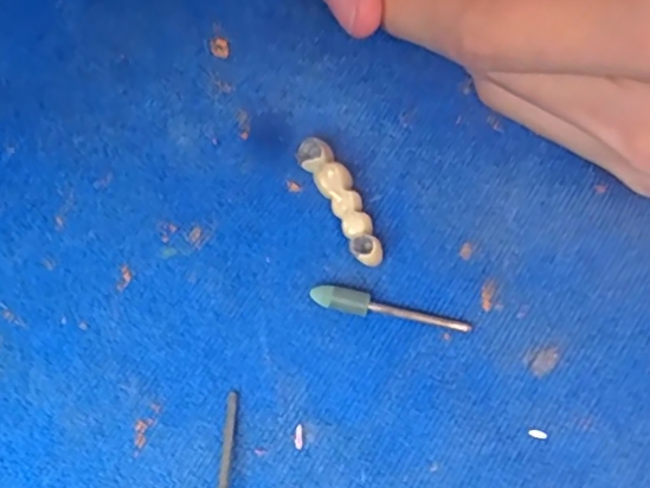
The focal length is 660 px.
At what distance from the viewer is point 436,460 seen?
159 mm

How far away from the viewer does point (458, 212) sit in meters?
0.179

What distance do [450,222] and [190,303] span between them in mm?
72

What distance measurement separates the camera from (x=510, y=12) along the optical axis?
13.9 cm

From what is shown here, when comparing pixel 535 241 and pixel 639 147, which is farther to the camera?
pixel 535 241

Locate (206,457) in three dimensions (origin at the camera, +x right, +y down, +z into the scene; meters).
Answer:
(-0.028, 0.051, 0.157)

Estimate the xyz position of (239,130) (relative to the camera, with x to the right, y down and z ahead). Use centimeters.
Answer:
(-2.4, -3.1, 18.2)

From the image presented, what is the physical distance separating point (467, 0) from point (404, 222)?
0.058 metres

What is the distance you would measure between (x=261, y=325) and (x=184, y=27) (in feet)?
0.294

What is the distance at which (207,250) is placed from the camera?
17.2cm

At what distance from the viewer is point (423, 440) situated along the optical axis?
0.160m

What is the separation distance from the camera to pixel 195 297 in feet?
0.552

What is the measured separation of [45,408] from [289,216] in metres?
0.077

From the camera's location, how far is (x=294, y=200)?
0.177 meters

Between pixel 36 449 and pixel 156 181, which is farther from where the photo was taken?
pixel 156 181

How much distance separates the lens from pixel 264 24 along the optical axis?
19.3cm

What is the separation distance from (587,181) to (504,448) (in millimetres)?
73

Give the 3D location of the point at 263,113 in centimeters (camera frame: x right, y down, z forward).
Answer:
(-1.7, -3.7, 18.4)

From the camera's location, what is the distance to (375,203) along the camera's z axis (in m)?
0.177

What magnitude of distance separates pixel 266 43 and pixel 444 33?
60mm

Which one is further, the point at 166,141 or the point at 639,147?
the point at 166,141
